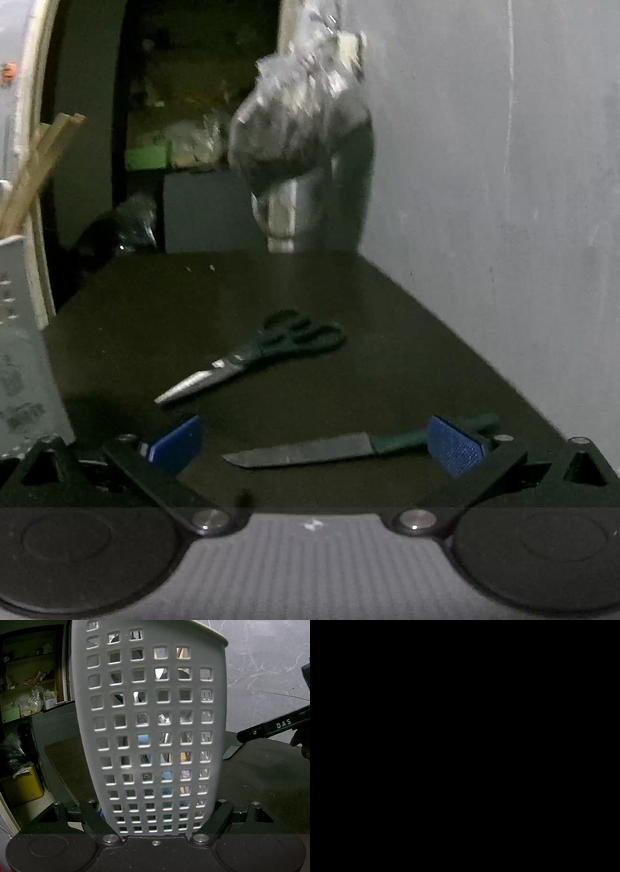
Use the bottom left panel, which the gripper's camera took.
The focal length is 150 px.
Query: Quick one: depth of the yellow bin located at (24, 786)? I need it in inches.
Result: 42.6
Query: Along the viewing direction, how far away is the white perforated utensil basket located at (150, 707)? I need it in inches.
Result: 2.5
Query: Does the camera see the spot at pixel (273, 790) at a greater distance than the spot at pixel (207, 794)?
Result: Yep.
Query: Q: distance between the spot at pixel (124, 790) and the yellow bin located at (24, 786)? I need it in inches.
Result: 66.0
